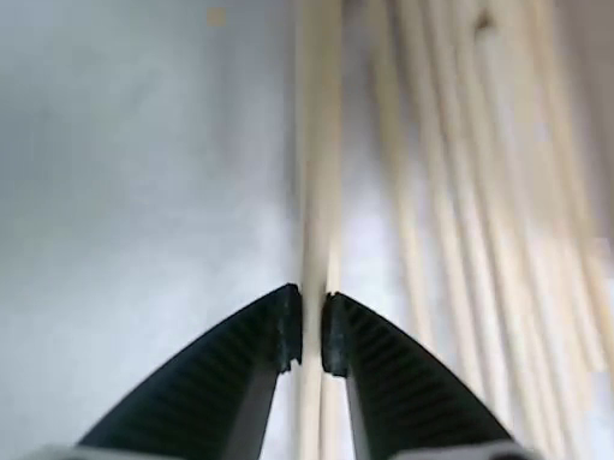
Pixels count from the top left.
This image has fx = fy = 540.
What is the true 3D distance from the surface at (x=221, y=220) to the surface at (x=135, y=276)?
Best guess: 0.029 m.

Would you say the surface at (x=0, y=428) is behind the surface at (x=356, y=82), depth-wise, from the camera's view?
Yes.

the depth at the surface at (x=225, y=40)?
Depth: 0.132 m.

